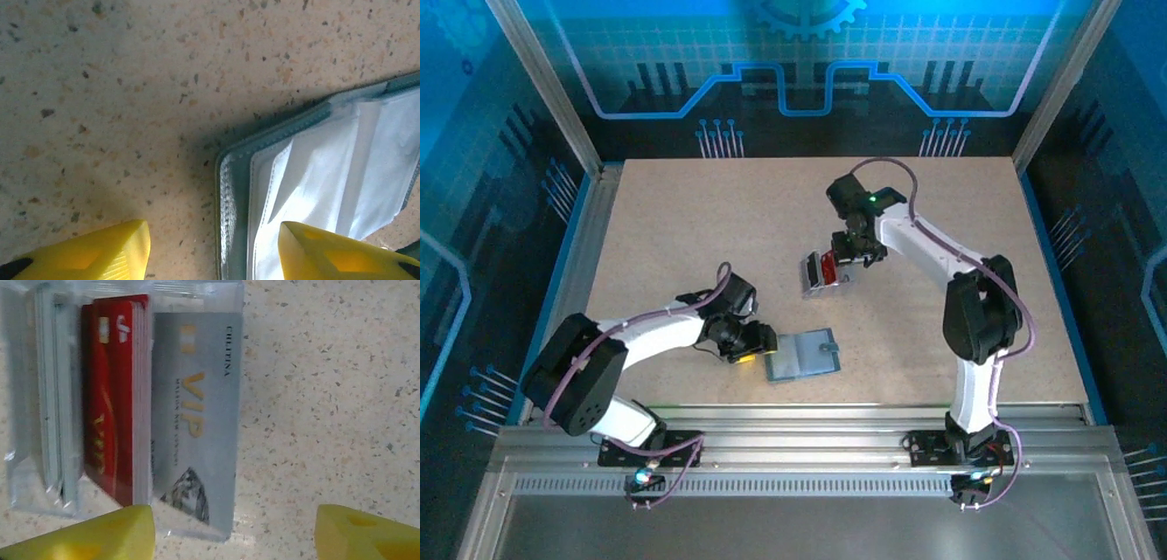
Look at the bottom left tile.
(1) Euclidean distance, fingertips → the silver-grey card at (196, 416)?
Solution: Looks like 53 millimetres.
